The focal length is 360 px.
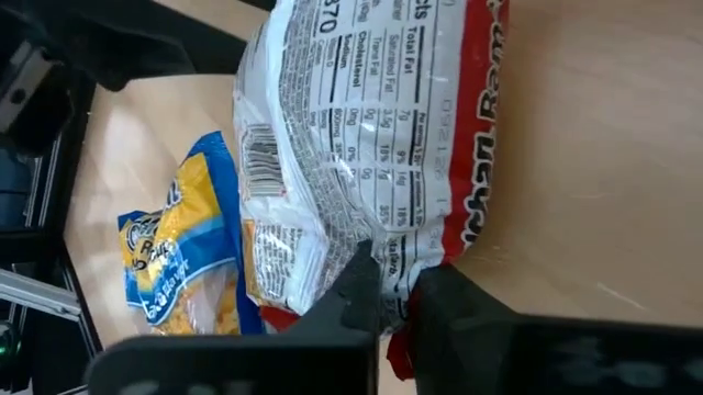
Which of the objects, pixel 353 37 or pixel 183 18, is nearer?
pixel 353 37

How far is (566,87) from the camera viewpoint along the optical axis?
0.375ft

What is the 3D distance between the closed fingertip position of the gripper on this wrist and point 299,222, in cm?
2.8

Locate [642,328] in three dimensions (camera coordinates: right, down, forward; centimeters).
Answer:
(2.9, 1.3, 3.5)

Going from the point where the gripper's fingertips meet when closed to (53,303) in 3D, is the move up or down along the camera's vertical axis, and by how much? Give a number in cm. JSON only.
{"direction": "down", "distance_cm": 10.2}

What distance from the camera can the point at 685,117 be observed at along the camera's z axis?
9.7 centimetres

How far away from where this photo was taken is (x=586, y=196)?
11.1 cm

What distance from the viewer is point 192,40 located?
0.149m

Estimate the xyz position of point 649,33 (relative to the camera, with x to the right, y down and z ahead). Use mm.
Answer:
(86, -47, 101)

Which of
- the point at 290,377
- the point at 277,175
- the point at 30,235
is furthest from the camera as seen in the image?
the point at 30,235

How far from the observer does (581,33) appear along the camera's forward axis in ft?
0.365

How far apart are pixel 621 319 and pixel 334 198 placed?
0.094 meters

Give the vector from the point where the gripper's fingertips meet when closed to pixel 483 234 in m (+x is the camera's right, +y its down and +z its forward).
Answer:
(0.039, -0.005, 0.023)

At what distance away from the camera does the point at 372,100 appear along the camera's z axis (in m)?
0.091

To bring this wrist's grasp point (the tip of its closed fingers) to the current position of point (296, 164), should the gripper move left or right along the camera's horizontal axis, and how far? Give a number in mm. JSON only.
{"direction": "left", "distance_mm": 27}

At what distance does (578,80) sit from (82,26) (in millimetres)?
182

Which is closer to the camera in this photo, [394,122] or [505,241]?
[394,122]

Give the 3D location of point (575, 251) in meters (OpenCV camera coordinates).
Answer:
(0.073, 0.017, 0.114)

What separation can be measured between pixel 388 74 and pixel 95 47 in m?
0.130

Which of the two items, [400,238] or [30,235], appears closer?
[400,238]

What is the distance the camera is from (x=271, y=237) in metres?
0.117

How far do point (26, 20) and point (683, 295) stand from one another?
0.232 m

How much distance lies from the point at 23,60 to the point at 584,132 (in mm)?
201

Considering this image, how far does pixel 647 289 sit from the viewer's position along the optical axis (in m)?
0.102

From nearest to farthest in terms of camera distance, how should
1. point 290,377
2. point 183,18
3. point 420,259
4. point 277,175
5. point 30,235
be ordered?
point 290,377 < point 420,259 < point 277,175 < point 183,18 < point 30,235

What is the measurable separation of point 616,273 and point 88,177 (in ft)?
1.635

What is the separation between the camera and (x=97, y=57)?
0.148 meters
